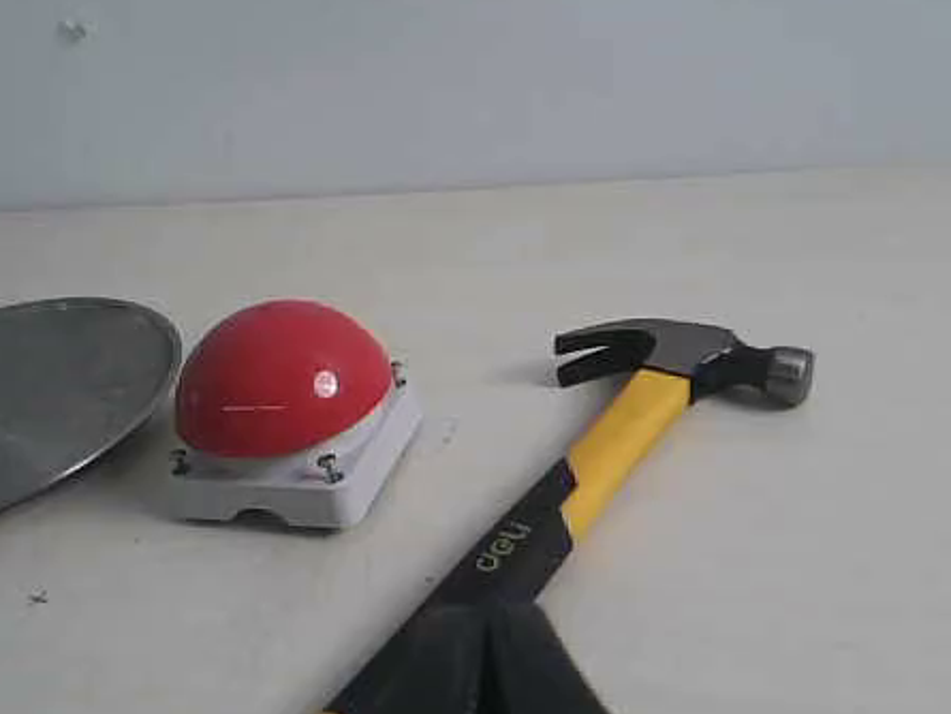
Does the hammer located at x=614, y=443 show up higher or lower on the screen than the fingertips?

higher

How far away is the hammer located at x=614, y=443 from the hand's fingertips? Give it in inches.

11.9 in

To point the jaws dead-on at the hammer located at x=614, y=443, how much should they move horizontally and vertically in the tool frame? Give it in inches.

right 2.3 in, down 3.7 in

